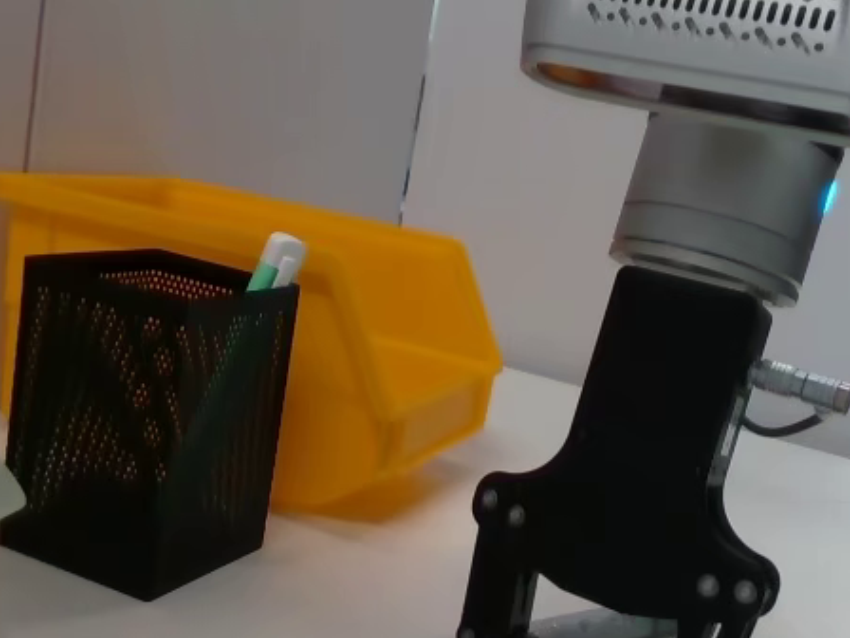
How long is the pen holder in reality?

Roughly 14 centimetres at its longest.

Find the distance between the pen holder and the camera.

That's 40 centimetres.

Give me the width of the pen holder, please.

10 centimetres wide.

